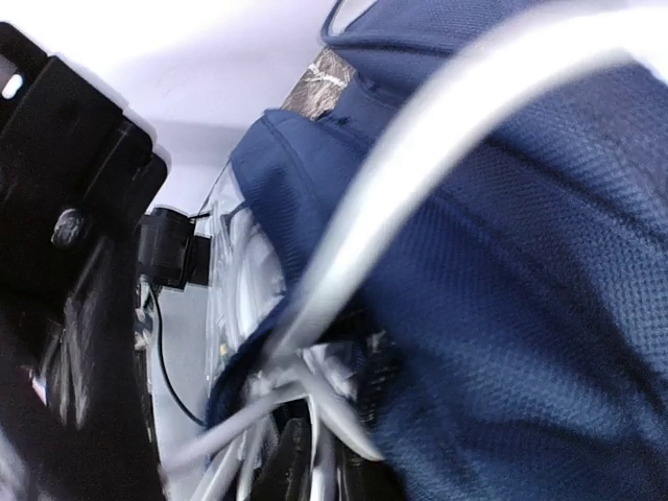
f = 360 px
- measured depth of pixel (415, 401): 6.2 cm
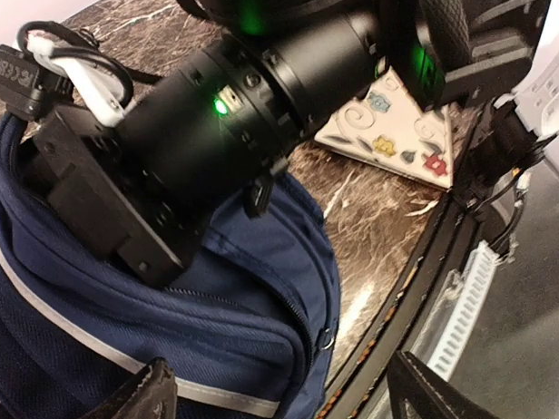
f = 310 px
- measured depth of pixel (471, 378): 29.4 cm
